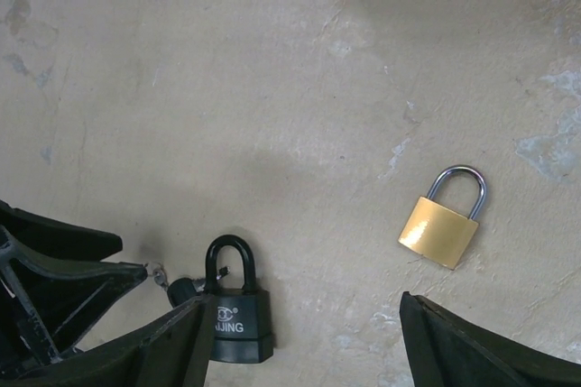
Input: To end up at the black padlock at <235, 311>, should the brass padlock at <442, 226> be nudged left or right?
Output: Left.
Input: Judging by the image, which way, down or up, should the brass padlock at <442, 226> go to reach the black padlock at <235, 311>?
Output: Down.
Input: Is the brass padlock at <442, 226> more than 7 cm wide from edge to edge? Yes or no?
Output: No.
